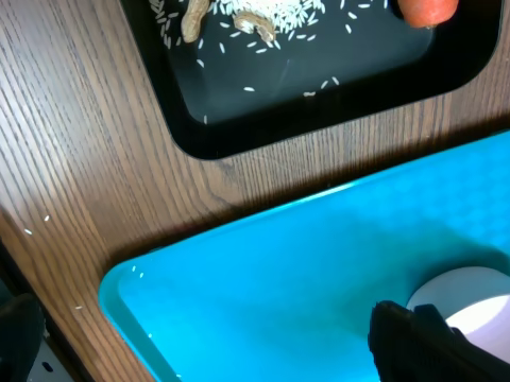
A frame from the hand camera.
Question: Distance of the teal tray at (240, 306) from the gripper fingertips?
Answer: 24.9 cm.

